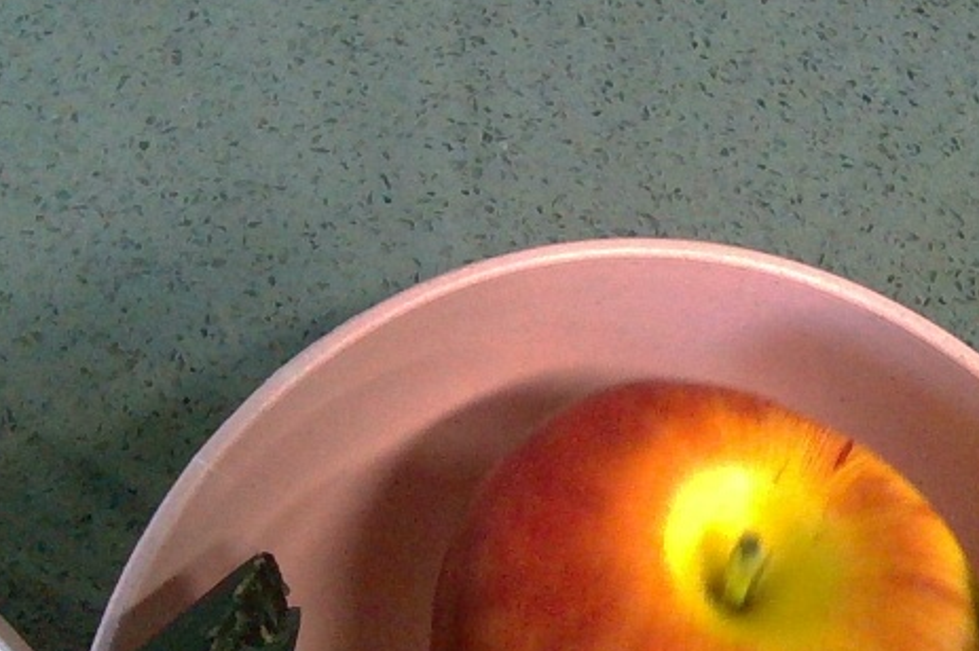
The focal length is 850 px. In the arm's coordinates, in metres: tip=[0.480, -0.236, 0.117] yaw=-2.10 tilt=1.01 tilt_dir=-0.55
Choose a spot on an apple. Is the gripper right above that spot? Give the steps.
Apple: at (709, 641)
Where the gripper would land: (623, 565)
Gap right in the image ≈ 0.007 m
Gap up in the image ≈ -0.011 m
Image right, in the arm's axes = (cos(yaw), sin(yaw)) = (cos(-2.10), sin(-2.10)) = (-0.505, -0.863)
Image up, in the arm's axes = (-sin(yaw), cos(yaw)) = (0.863, -0.505)
Move = gap right × image right + gap up × image up = 0.007 × (-0.505, -0.863) + (-0.011) × (0.863, -0.505) = (-0.013, 0.000) m
Target = tip + move = (0.480, -0.236) + (-0.013, 0.000) = (0.467, -0.236) m
Distance to move = √((-0.013)² + 0.000²) = 0.013 m
Lined up (within 0.02 m)? 0.013 < 0.02, so yes
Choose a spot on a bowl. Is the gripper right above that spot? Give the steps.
Bowl: at (383, 419)
Where the gripper would land: (623, 565)
Gap right in the image ≈ -0.033 m
Gap up in the image ≈ 0.026 m
Image right, in the arm's axes = (cos(yaw), sin(yaw)) = (cos(-2.10), sin(-2.10)) = (-0.505, -0.863)
Image up, in the arm's axes = (-sin(yaw), cos(yaw)) = (0.863, -0.505)
Move = gap right × image right + gap up × image up = -0.033 × (-0.505, -0.863) + 0.026 × (0.863, -0.505) = (0.039, 0.015) m
Target = tip + move = (0.480, -0.236) + (0.039, 0.015) = (0.519, -0.221) m
Distance to move = √(0.039² + 0.015²) = 0.042 m
Lined up (within 0.02 m)? 0.042 ≥ 0.02, so no
